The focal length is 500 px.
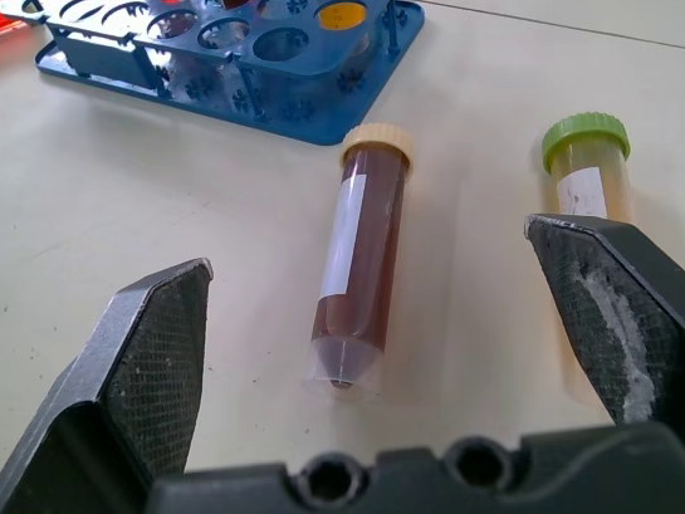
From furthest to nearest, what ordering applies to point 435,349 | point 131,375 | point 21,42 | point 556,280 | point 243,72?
1. point 21,42
2. point 243,72
3. point 435,349
4. point 556,280
5. point 131,375

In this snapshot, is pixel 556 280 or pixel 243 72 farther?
pixel 243 72

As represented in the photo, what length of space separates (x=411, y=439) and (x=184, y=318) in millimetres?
109

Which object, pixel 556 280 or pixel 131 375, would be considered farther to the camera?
pixel 556 280

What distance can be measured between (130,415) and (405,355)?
0.433 feet

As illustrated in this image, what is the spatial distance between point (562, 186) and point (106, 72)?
26.2 centimetres

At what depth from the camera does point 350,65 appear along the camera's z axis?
268 millimetres

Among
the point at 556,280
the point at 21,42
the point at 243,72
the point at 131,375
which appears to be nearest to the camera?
the point at 131,375

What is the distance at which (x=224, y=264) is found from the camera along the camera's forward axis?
21.9cm

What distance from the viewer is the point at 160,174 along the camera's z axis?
25.5cm

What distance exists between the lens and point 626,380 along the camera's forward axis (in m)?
0.07

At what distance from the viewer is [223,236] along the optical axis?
22.7cm

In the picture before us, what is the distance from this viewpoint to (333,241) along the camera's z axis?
190mm

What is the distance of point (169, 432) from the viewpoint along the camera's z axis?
0.07 meters

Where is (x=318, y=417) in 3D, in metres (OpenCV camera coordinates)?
(-0.008, 0.057, 0.177)

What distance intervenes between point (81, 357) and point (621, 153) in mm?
208

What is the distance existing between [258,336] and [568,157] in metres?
0.14

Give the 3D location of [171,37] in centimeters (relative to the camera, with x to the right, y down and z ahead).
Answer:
(-9.2, -11.9, 25.9)

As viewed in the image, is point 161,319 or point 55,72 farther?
point 55,72

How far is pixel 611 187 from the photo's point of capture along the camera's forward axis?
0.19 meters

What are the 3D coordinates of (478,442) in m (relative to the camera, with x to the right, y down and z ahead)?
(0.014, 0.019, 0.051)

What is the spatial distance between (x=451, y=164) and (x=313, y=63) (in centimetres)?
8.0

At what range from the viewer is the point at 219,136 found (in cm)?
26.9
